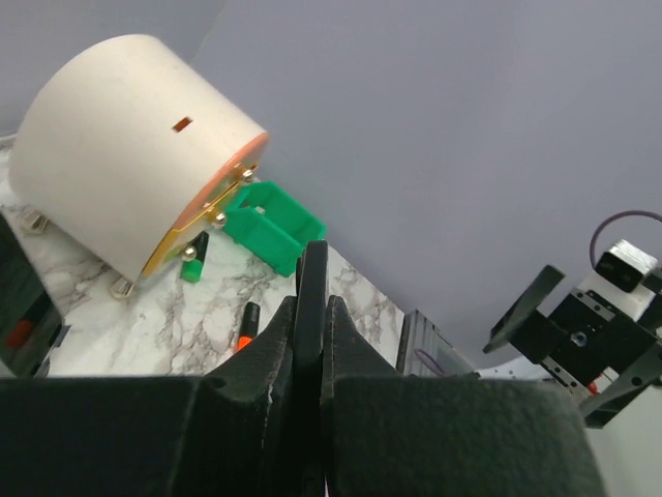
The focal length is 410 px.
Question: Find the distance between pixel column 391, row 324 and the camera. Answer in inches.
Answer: 35.8

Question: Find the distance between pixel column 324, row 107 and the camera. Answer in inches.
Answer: 32.4

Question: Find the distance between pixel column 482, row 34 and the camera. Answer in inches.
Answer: 27.3

